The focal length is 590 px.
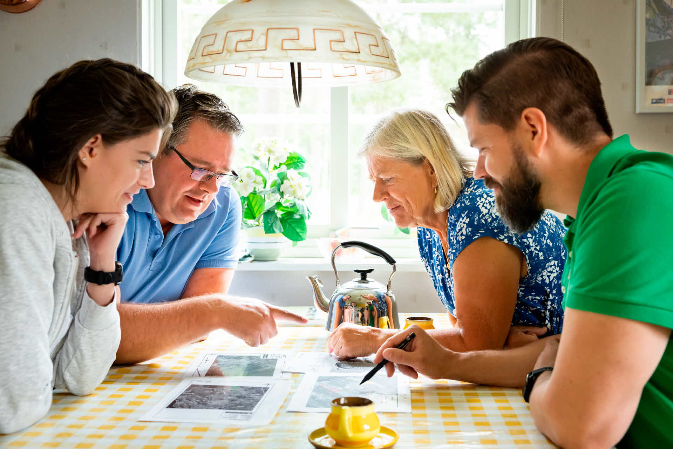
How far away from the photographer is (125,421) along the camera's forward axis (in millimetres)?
1069

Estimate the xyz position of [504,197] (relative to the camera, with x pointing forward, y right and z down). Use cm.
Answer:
(118, 34, -5)

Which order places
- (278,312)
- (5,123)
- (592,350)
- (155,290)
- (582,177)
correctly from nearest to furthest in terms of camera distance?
(592,350), (582,177), (278,312), (155,290), (5,123)

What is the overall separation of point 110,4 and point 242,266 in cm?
125

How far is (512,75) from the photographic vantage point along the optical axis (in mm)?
1082

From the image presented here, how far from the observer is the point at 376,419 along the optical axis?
38.0 inches

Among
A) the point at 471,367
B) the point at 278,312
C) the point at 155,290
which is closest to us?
the point at 471,367

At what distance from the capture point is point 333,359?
4.89ft

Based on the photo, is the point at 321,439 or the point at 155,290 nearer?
the point at 321,439

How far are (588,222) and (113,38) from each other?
2.24 metres

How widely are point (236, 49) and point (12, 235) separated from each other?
0.51 metres

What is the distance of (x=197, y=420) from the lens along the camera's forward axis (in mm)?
1067

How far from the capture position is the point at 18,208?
106 centimetres

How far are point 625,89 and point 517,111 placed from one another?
1682 millimetres

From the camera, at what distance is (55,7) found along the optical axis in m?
2.53

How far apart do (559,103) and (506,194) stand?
205mm

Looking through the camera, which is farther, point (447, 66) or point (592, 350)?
point (447, 66)

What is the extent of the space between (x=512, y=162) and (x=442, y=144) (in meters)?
0.64

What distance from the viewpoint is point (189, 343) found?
59.7 inches

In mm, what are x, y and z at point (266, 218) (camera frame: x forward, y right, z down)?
(2520, -297, -24)

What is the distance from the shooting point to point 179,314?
150 centimetres

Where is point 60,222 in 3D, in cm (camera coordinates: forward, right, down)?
(116, -54, 0)

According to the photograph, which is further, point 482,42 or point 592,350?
point 482,42
